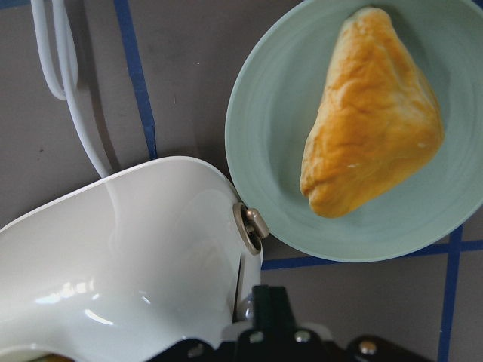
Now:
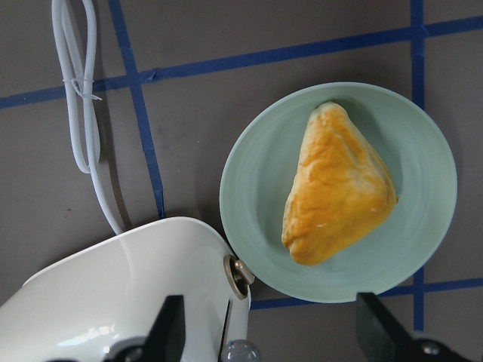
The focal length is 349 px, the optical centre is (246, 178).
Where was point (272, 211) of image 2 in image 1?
[287, 153]
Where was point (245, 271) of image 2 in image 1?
[259, 221]
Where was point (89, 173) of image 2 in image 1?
[65, 99]
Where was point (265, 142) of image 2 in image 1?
[283, 62]
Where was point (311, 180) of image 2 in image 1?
[343, 107]
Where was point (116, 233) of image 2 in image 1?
[101, 176]
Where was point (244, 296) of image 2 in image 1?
[258, 251]
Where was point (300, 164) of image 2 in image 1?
[329, 88]
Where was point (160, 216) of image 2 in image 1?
[151, 157]
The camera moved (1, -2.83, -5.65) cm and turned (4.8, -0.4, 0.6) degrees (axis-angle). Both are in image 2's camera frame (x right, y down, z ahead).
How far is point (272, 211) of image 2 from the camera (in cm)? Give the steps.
Same point in image 1: (287, 153)
Lens distortion: small
Without the rotation = (287, 153) rotated by (-4.8, 0.4, -0.6) degrees = (289, 182)
Disparity in y = 182 − 211 = -29 px
Pixels from centre = 182 − 178 = 4 px
Depth = (focal length × move down − pixels from centre × move ahead) ÷ disparity = (349 × (-2.83) − 4 × (-5.65)) ÷ (-29) = (-987.67 − (-22.6)) ÷ (-29) = -965.07 ÷ (-29) = 33.3 cm
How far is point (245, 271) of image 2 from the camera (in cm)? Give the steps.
Same point in image 1: (259, 221)
Lens distortion: small
Without the rotation = (259, 221) rotated by (-4.8, 0.4, -0.6) degrees = (262, 251)
Disparity in y = 251 − 271 = -20 px
Pixels from centre = 251 − 178 = 73 px
Depth = (focal length × move down − pixels from centre × move ahead) ÷ disparity = (349 × (-2.83) − 73 × (-5.65)) ÷ (-20) = (-987.67 − (-412.45)) ÷ (-20) = -575.22 ÷ (-20) = 28.8 cm
